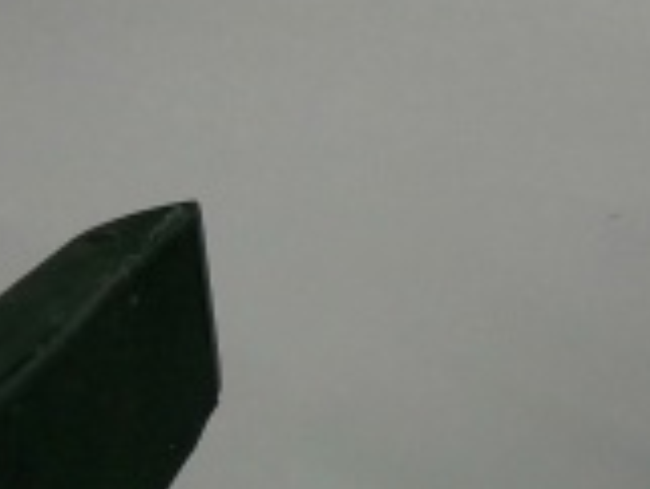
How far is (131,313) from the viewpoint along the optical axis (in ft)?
0.270

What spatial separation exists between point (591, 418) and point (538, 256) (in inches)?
2.10

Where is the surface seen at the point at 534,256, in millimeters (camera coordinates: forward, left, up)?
(245, -60, -4)

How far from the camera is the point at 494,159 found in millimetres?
273

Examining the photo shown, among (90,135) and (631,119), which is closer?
(631,119)

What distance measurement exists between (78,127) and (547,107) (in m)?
0.160

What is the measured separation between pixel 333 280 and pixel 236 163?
0.063 meters

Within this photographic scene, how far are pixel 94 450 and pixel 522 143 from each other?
220mm

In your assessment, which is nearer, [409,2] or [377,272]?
[377,272]

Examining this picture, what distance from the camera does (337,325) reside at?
0.800 feet

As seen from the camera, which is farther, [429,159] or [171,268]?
[429,159]

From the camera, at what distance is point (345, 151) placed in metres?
0.290

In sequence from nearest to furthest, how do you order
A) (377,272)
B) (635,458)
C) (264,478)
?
(635,458) → (264,478) → (377,272)

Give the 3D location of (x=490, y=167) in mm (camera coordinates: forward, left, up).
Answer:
(272, -52, 24)

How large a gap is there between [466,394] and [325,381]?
3.7cm

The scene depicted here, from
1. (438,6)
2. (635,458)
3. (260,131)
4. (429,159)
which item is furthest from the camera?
(438,6)

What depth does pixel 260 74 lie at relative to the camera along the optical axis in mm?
326

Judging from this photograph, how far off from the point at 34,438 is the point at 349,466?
5.97 inches

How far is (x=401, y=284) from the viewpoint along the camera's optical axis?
249 millimetres

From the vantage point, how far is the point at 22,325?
0.076 metres

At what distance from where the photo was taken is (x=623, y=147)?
0.265 metres

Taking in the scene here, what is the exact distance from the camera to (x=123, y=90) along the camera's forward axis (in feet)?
1.098

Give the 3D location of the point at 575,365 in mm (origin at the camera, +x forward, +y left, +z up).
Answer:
(218, -63, -31)
